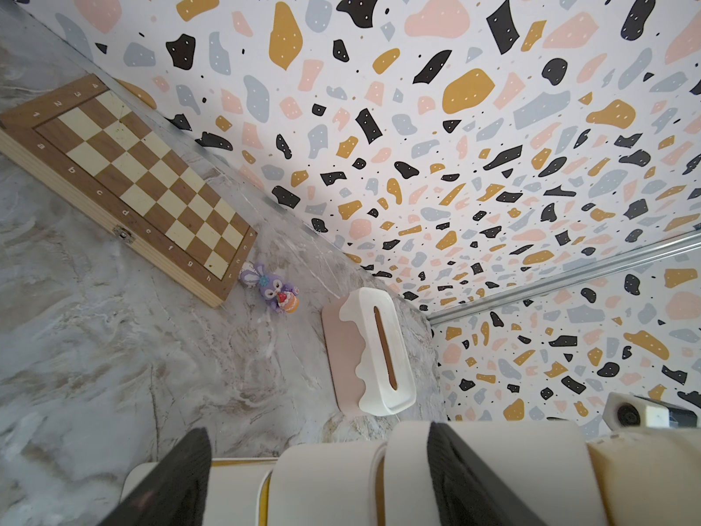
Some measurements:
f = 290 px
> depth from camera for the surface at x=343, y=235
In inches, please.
26.0 inches
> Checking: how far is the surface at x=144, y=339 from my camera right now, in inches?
10.8 inches
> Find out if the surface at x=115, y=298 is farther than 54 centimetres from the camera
no
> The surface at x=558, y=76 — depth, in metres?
0.433 metres
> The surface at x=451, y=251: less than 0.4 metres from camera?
no
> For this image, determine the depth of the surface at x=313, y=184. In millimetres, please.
539 millimetres
